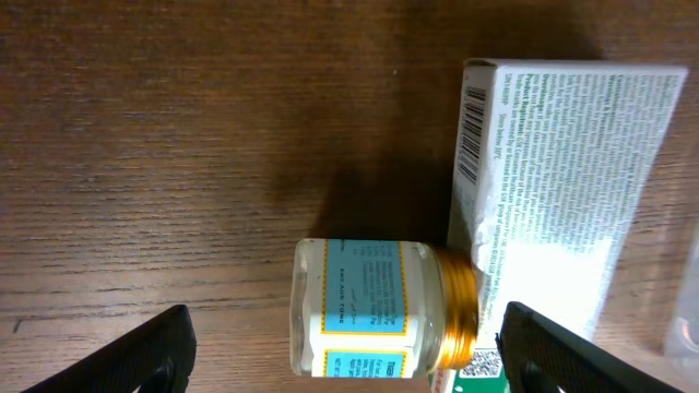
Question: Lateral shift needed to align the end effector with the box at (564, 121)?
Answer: right 5.6 cm

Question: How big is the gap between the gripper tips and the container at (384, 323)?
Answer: 1.0 cm

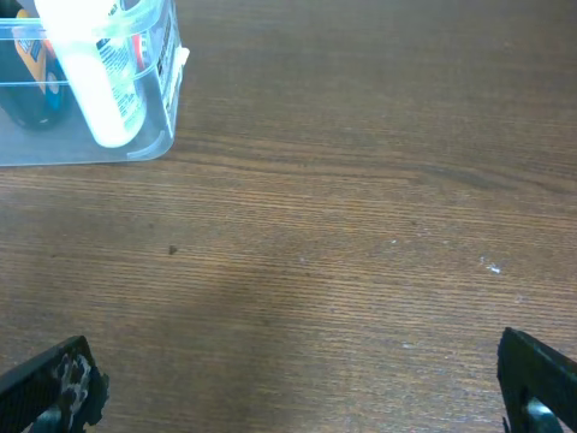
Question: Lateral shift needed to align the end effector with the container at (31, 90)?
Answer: left 12.9 cm

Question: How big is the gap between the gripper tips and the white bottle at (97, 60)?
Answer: 16.7 cm

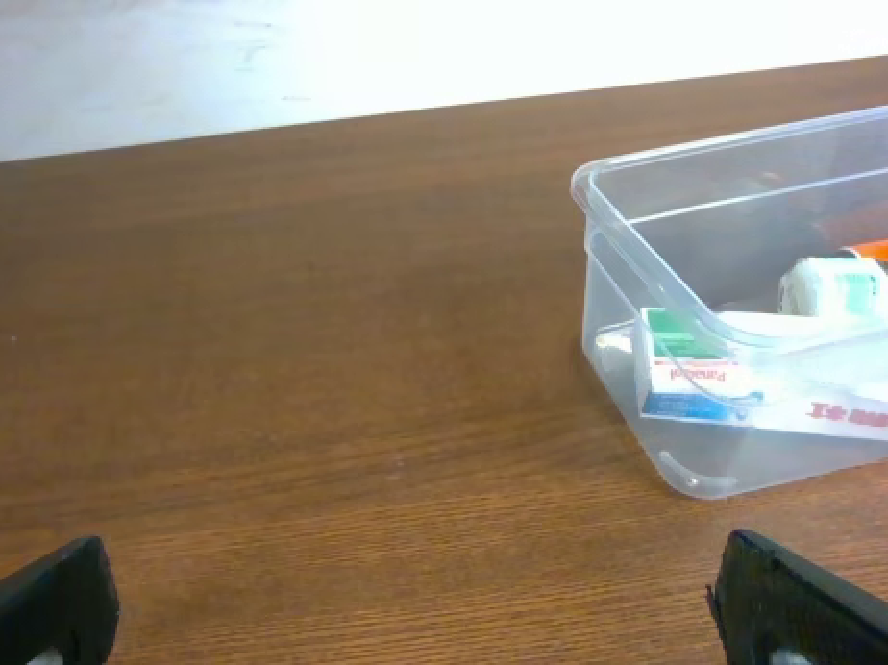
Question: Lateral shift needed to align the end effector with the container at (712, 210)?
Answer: right 14.4 cm

